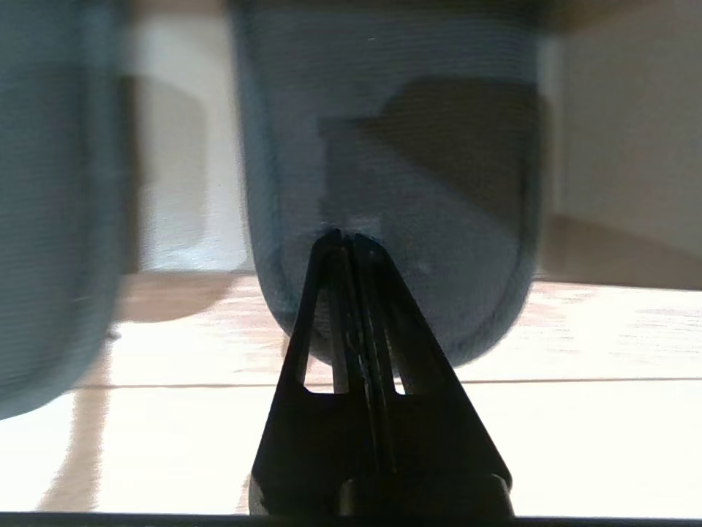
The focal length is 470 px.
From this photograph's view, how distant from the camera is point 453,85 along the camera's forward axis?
171 mm

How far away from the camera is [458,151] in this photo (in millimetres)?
175

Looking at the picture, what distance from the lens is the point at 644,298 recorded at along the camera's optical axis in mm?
228

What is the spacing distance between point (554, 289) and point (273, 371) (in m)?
0.131

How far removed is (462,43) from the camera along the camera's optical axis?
170 millimetres

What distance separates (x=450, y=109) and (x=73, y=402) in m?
0.189

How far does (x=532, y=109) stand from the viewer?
0.185 meters

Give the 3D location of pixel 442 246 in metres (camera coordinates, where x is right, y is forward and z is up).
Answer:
(0.031, 0.169, 0.006)

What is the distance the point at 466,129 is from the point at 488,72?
23 millimetres

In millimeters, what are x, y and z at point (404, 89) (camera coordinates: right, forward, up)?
(18, 165, 60)

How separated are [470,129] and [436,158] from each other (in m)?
0.018

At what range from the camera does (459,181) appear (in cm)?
17.4

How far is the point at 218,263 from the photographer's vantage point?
19.1 cm

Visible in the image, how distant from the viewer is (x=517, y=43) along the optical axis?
0.582ft

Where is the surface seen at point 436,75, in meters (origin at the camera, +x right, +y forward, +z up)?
(0.029, 0.167, 0.066)

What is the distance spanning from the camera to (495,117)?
0.181 metres
